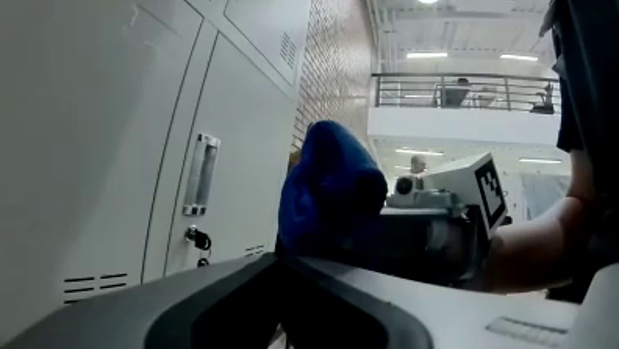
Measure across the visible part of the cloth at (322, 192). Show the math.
Physical size ≈ 5.1 cm
Edges: (286, 176), (374, 217)
Apparent size = √((374 − 286)² + (217 − 176)²) = 97 px
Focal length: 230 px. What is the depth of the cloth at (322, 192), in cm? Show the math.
Depth = focal length × physical size ÷ apparent size = 230 × 5.1 ÷ 97 = 12.1 cm
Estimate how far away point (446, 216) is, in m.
0.152
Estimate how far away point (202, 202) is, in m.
0.303
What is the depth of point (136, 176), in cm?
21.9
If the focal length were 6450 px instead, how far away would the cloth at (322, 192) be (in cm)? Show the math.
Depth = focal length × physical size ÷ apparent size = 6450 × 5.1 ÷ 97 = 339.1 cm
